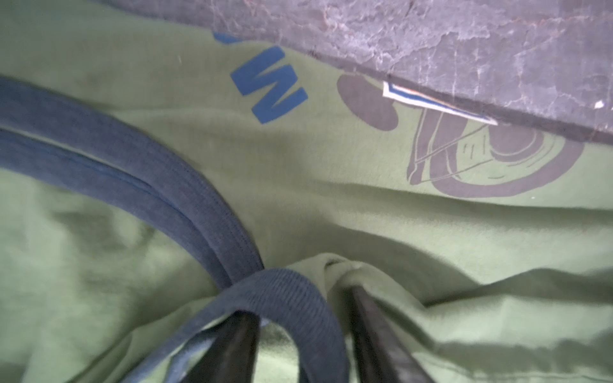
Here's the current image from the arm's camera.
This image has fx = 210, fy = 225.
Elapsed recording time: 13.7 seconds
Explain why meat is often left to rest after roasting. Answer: Resting lets the juices settle back through the meat, so less runs out when it is carved.
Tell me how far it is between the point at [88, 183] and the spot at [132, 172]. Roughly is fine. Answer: 2 cm
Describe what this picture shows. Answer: A close-up of light green fabric with navy trim, blue lettering and a grey-purple printed design, with a worn dark grey surface along the top and blurry dark gripper tips at the bottom.
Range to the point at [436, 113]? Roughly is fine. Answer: 12 cm
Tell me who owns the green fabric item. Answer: I can't tell from the photo who owns it.
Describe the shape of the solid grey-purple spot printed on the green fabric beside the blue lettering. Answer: A rounded oval
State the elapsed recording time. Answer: The elapsed recording time is 13.7 seconds.
